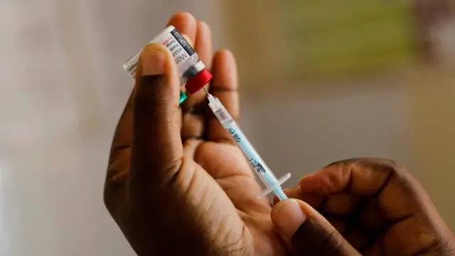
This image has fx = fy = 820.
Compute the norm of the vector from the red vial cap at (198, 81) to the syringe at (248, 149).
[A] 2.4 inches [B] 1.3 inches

A

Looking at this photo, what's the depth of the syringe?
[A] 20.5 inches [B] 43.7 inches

A

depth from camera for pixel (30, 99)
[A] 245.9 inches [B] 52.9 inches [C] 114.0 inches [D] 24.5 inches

D

